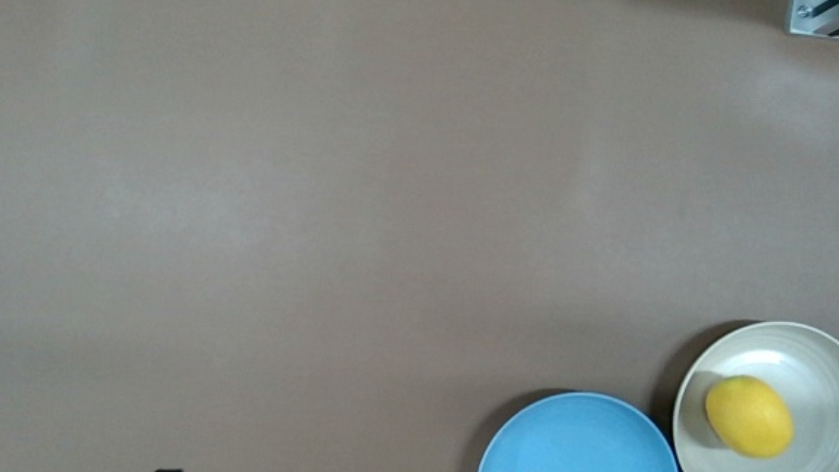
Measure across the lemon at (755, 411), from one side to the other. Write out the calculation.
True size ≈ 6.3 cm
Opposite edges: (724, 442), (775, 392)
Size in the image = √((775 − 724)² + (442 − 392)²) = 71 px
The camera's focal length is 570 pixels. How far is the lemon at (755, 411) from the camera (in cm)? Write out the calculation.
Distance from the camera = focal length × true size ÷ size in the image = 570 × 6.3 ÷ 71 = 50.6 cm
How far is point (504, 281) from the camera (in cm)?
56.0
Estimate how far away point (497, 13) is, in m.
0.553
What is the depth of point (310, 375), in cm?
55.9
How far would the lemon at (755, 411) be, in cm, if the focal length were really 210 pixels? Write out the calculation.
Distance from the camera = focal length × true size ÷ size in the image = 210 × 6.3 ÷ 71 = 18.6 cm
